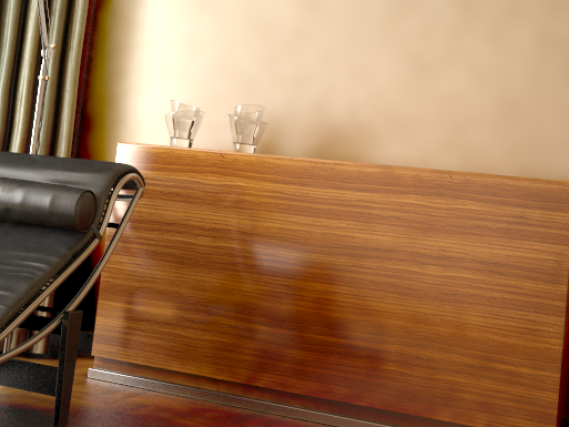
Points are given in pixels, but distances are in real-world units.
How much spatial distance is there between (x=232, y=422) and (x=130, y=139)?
1.45 metres

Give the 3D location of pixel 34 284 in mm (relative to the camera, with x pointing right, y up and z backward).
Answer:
(-701, -198, -2753)

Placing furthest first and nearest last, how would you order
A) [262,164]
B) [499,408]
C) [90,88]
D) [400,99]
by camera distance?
[90,88] > [400,99] > [262,164] > [499,408]

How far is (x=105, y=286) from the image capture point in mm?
3716

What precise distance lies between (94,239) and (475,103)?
5.13 feet

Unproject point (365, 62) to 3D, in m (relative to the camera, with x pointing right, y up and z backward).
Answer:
(0.32, 0.60, -3.87)

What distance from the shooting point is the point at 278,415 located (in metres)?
3.48

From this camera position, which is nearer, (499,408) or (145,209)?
(499,408)

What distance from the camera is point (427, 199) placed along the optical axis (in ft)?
10.9

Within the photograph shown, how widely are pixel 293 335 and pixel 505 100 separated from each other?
3.88 feet

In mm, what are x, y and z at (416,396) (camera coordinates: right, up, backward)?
(431, -596, -3312)

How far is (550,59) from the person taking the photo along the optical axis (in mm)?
3631

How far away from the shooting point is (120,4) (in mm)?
4251

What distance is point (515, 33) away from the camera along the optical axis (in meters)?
3.67

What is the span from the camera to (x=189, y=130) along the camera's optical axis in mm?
3767

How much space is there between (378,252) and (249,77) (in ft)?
3.50

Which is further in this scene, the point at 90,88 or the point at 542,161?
the point at 90,88

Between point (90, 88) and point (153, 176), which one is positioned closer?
point (153, 176)

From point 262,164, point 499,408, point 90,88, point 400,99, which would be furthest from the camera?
point 90,88

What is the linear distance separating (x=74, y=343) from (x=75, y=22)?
1670 millimetres

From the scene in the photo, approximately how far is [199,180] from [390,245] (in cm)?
75

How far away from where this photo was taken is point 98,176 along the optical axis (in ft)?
10.1

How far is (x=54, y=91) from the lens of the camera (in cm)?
402
